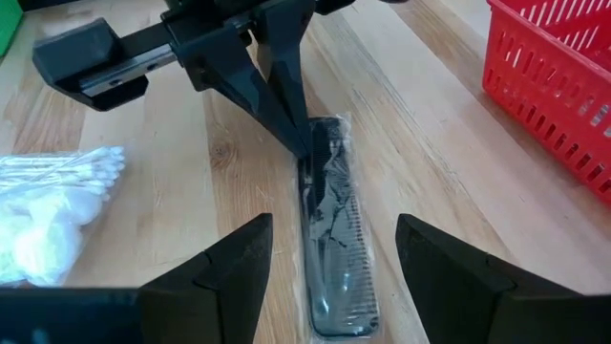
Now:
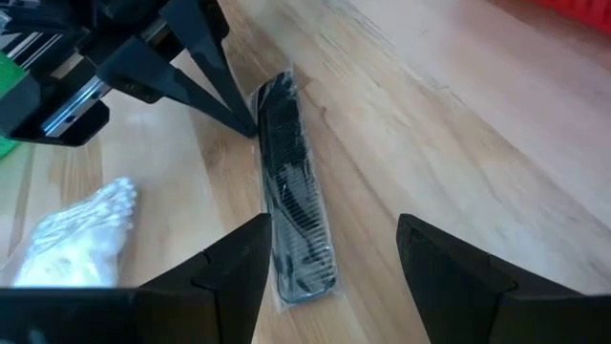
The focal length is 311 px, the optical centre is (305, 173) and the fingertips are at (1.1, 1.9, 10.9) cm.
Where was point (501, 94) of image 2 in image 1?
[497, 194]
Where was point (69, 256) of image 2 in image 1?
[31, 210]
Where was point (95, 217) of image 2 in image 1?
[75, 176]
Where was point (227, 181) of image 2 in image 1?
[232, 186]
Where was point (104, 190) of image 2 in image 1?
[90, 152]
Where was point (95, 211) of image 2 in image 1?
[74, 170]
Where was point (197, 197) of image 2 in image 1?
[195, 191]
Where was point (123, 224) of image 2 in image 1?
[103, 193]
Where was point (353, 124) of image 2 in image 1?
[370, 176]
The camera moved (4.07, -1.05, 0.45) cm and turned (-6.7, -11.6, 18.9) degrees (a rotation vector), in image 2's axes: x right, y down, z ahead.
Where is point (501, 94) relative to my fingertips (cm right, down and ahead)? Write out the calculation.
Same point in image 1: (497, 194)
Lens distortion: small
Corrected for the turn = (497, 194) rotated by (6.7, 11.6, -18.9) degrees = (589, 72)
Shift in x = 589 − 501 = 88 px
Pixels from centre = 589 − 305 = 284 px
Depth = (focal length × move right − pixels from centre × move ahead) / shift = (311 × 4.07 − 284 × 0.45) / 88 = (1265.77 − 127.8) / 88 = 1137.97 / 88 = 12.9 cm
Right of the camera = (x − centre x) × depth / focal length = (501 − 305) × 12.9 / 311 = 8.1 cm
Down from the camera = (y − centre y) × depth / focal length = (94 − 173) × 12.9 / 311 = -3.3 cm
Offset = (right, down, depth) − fingertips = (8.1, -3.3, 12.9) − (1.1, 1.9, 10.9) = (7.0, -5.2, 2.0) cm
Between the fingers? no
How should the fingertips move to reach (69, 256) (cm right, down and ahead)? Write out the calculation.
Same point in image 1: (31, 210)
Lens distortion: small
Corrected for the turn = (31, 210) rotated by (6.7, 11.6, -18.9) degrees = (146, 236)
Shift in x = 146 − 69 = 77 px
Pixels from centre = 146 − 305 = -159 px
Depth = (focal length × move right − pixels from centre × move ahead) / shift = (311 × 4.07 − (-159) × 0.45) / 77 = (1265.77 − (-71.55)) / 77 = 1337.32 / 77 = 17.4 cm
Right of the camera ≈ -13.4 cm
Down from the camera ≈ 4.7 cm
Offset = (right, down, depth) − fingertips = (-13.4, 4.7, 17.4) − (1.1, 1.9, 10.9) = (-14.5, 2.8, 6.5) cm
Between the fingers? no
